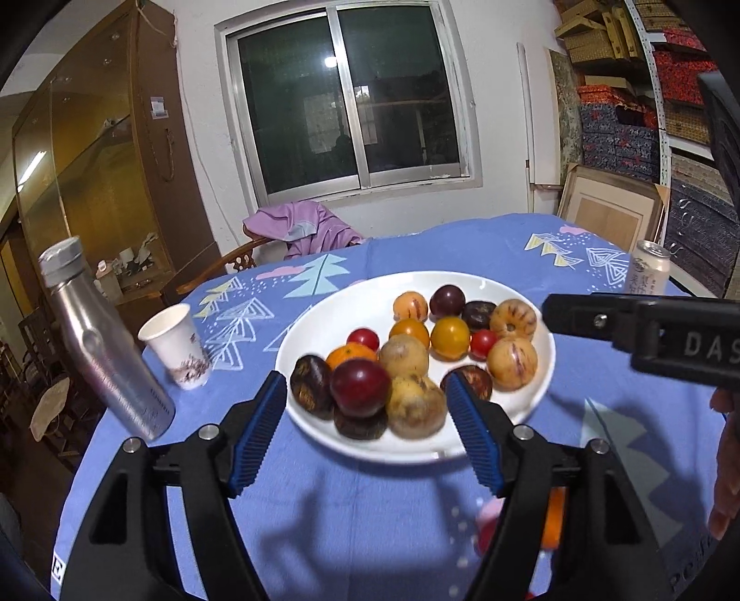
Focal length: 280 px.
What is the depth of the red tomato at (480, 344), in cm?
24.5
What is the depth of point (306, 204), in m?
1.025
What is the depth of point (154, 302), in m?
0.812
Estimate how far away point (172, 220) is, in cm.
93.0
